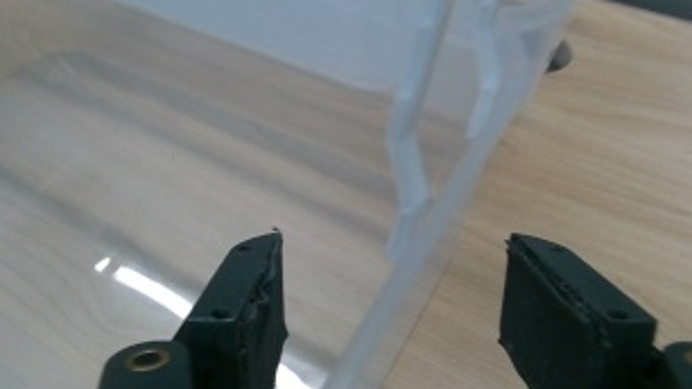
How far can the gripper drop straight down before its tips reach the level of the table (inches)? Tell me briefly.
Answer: The drop is 4.0 in.
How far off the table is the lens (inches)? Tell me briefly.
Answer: The camera is at 7.8 in.
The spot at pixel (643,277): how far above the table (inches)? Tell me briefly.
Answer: Its height is 0.0 in.
